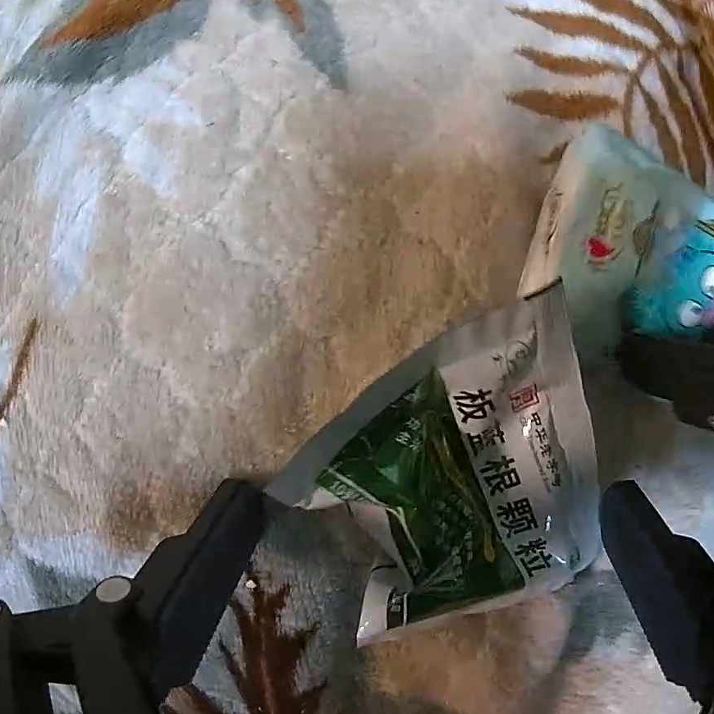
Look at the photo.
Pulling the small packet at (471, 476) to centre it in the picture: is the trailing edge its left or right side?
right
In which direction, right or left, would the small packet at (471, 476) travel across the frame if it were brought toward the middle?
left
